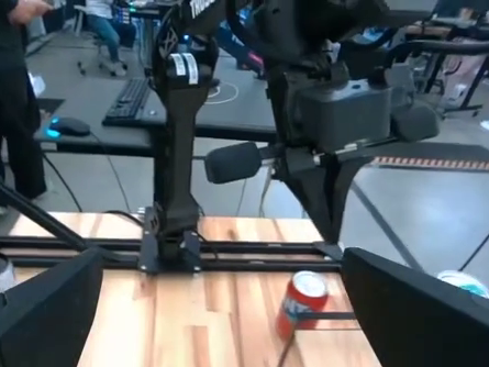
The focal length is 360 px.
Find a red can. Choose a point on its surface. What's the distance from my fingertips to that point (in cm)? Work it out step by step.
Where the fingertips would meet: pixel (228, 261), depth: about 10.9 cm
Red can: pixel (307, 290), depth: about 55.7 cm
Ahead = object depth - fingertip depth = 55.7 - 10.9 = 44.8 cm
Right of the fingertips: about 16.7 cm
Down from the fingertips: about 12.1 cm
Distance = sqrt(ahead^2 + right^2 + down^2) = sqrt(44.8^2 + 16.7^2 + 12.1^2) = 49.3 cm
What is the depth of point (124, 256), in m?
0.735
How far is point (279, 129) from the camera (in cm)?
29.3
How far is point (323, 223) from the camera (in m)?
0.305
